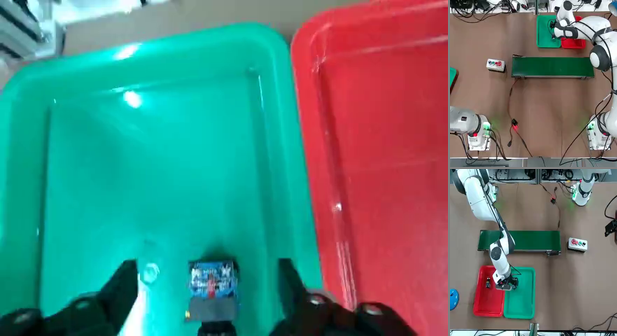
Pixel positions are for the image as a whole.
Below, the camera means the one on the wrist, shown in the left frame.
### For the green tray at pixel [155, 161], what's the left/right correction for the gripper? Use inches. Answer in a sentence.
The TCP must translate sideways to align with the green tray at pixel [155, 161], by 2.1 inches left.

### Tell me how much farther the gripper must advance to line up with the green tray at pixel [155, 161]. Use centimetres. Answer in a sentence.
For the fingertips to be even with the green tray at pixel [155, 161], the arm must advance 9.2 centimetres.

